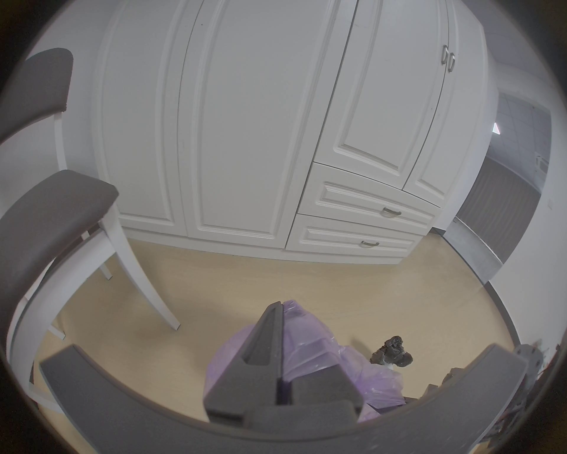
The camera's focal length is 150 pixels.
Estimate the distance between the camera and point (171, 216).
Options: 0.321 metres | 0.756 metres | 0.209 metres | 0.493 metres
Answer:
0.493 metres
Does point (156, 230) appear deeper in the image than point (271, 104)?
Options: Yes | No
Answer:
Yes
Which is closer to where the photo was taken from, point (175, 298) or point (164, 306)?
Options: point (175, 298) | point (164, 306)
Answer:
point (164, 306)
Give me the direct distance from point (164, 306) to point (171, 216).
Options: 0.337 metres | 0.524 metres | 0.815 metres
Answer:
0.337 metres
If you stretched a string from point (271, 104) straight to point (400, 203), how long would it be?
Options: 1.737 metres | 0.603 metres | 2.948 metres | 1.024 metres
Answer:
0.603 metres
is point (400, 203) further away than 1 metre from cam
Options: No | Yes
Answer:
No
